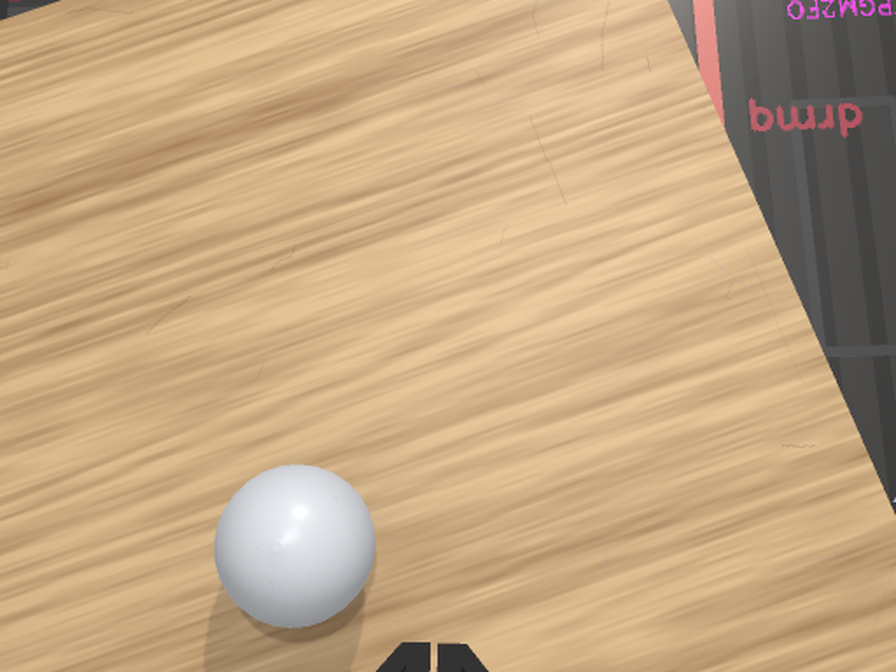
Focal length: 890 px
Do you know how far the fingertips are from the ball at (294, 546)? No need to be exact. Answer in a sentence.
From the end effector fingertips to the ball at (294, 546) it is 4 in.
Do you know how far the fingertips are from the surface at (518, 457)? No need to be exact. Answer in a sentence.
From the end effector fingertips to the surface at (518, 457) it is 6 in.
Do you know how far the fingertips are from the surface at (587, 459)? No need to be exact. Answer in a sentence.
From the end effector fingertips to the surface at (587, 459) it is 6 in.
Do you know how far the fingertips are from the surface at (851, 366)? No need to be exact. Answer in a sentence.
From the end effector fingertips to the surface at (851, 366) it is 8 in.
